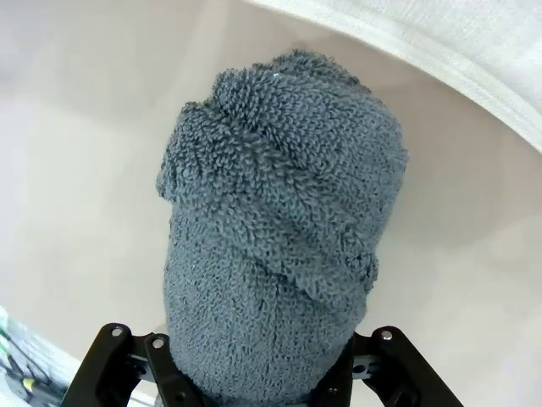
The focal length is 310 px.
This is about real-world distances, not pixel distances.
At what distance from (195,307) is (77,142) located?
0.492 ft

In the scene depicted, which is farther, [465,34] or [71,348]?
[71,348]

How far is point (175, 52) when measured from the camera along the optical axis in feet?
0.470

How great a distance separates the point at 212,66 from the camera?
0.145m

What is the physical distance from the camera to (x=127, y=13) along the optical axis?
136 millimetres

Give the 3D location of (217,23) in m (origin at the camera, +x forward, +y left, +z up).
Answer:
(0.136, 0.028, 0.096)

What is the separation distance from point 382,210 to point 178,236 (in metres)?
0.058

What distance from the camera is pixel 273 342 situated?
7.7 centimetres

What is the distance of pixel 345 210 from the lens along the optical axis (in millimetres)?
75

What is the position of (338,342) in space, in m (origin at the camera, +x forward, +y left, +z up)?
(0.083, -0.020, -0.039)

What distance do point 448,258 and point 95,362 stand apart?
0.629ft

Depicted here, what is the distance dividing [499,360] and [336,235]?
10.44 inches

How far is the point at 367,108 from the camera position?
7.3 centimetres

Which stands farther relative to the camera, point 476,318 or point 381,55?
point 476,318

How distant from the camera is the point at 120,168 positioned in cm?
17.0

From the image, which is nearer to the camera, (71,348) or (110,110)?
(110,110)

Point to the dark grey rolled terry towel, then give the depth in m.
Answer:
(274,230), 0.074 m

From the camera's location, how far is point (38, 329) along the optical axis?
242 mm
